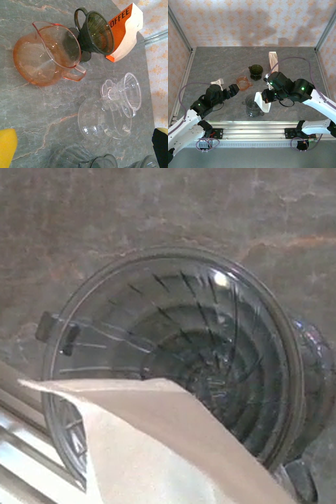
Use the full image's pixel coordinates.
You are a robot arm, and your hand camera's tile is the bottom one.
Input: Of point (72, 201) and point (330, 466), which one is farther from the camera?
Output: point (72, 201)
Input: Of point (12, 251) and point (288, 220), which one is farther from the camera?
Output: point (12, 251)
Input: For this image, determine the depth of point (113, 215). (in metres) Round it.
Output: 0.41
